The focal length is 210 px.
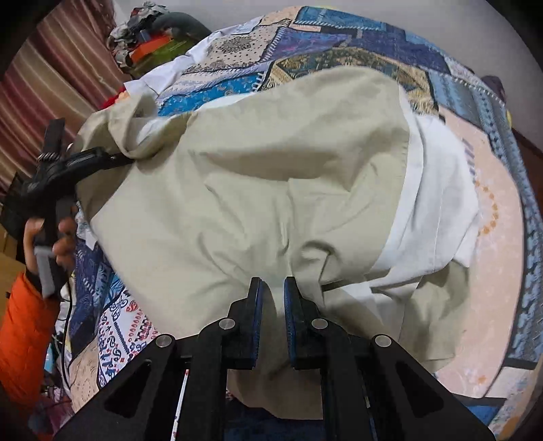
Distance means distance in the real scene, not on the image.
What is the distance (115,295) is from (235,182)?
17.8 cm

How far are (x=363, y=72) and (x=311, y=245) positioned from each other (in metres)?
0.140

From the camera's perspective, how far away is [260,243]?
125 millimetres

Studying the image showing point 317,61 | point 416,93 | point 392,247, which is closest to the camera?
point 392,247

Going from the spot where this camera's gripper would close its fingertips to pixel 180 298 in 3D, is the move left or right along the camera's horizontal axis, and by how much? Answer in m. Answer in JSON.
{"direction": "left", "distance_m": 0.062}

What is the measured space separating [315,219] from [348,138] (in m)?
0.056

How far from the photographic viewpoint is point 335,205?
11.9 centimetres

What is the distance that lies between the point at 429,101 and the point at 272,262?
0.843 ft

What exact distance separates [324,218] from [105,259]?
1.194 ft

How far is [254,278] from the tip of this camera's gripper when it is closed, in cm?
2.2

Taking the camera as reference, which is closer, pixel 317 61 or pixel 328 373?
pixel 328 373

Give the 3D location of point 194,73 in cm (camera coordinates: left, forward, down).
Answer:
(20.6, 40.3, -40.6)

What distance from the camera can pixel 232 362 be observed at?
6.3 cm

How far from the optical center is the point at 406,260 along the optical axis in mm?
103

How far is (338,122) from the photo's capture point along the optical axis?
0.123 meters

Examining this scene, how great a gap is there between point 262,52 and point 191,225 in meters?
0.486

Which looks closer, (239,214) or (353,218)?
(353,218)

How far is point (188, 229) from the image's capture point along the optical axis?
0.142m

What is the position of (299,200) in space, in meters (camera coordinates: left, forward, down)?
(-0.016, 0.128, -0.017)

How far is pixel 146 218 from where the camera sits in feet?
0.512

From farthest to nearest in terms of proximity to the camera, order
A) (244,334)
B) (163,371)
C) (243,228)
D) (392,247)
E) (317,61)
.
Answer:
(317,61), (243,228), (392,247), (244,334), (163,371)

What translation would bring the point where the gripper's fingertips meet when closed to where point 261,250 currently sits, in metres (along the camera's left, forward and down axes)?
(0.009, -0.005, -0.024)

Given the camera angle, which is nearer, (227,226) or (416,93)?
(227,226)

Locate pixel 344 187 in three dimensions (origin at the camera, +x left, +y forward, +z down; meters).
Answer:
(-0.044, 0.124, -0.026)

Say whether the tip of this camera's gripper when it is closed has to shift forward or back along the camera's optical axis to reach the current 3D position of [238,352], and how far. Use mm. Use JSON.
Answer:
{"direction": "back", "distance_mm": 64}

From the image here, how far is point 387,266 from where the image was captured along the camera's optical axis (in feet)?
0.342

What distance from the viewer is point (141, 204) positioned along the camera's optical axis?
16.4 cm
